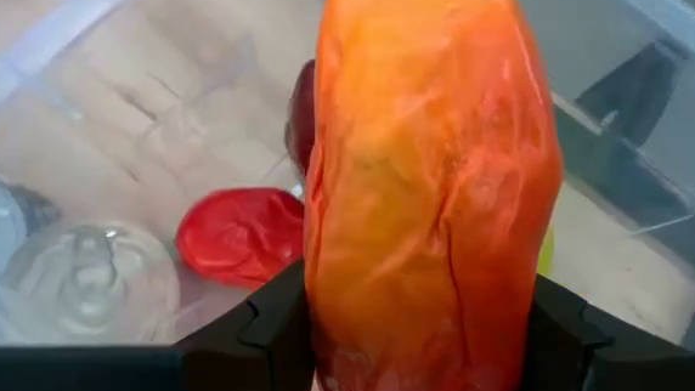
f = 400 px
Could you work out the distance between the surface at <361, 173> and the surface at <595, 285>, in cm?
23.8 centimeters
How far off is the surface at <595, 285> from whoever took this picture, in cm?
23.9 centimeters
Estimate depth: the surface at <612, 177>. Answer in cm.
25.0 centimeters
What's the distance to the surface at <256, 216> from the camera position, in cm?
18.9 centimeters
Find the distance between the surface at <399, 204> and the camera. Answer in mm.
66 millimeters
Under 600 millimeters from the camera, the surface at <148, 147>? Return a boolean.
true
